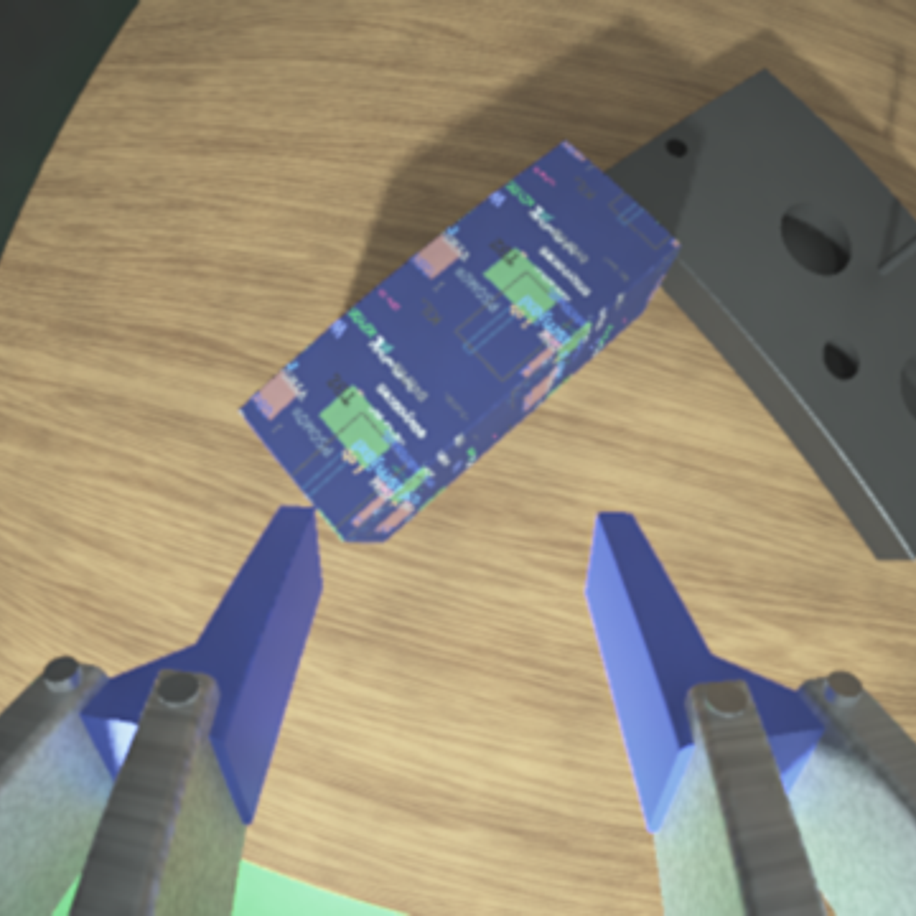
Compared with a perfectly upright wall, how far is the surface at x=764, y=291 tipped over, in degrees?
90
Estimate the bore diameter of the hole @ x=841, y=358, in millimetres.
19
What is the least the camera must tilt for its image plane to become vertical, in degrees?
81
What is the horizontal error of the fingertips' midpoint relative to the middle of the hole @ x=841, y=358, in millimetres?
170
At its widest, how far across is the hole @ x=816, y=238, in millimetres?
37
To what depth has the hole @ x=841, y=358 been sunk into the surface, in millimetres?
15
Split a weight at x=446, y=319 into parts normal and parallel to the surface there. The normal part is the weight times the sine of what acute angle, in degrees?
90
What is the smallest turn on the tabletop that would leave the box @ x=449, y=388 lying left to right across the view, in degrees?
41
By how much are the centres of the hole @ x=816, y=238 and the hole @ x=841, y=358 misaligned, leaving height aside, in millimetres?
57
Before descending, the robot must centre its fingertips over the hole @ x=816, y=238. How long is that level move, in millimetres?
200
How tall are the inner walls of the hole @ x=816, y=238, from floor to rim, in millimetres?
16
